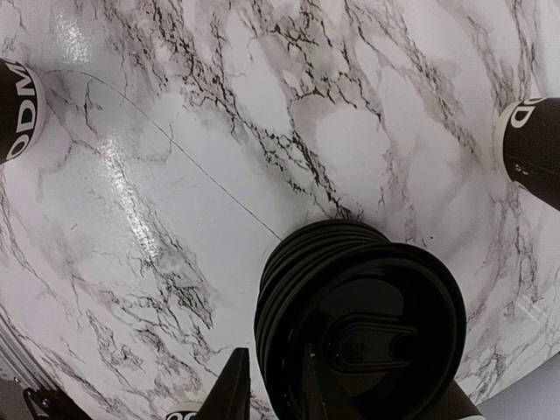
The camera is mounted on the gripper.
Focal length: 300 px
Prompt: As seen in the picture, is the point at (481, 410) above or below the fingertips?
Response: below

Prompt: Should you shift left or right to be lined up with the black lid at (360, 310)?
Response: right

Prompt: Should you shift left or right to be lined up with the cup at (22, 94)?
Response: left

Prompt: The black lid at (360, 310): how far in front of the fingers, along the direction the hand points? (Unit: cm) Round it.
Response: 2

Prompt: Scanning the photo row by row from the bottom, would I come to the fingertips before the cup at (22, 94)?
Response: yes

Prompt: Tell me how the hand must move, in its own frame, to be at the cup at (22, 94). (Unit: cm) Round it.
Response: left: 14 / up: 9 / forward: 7

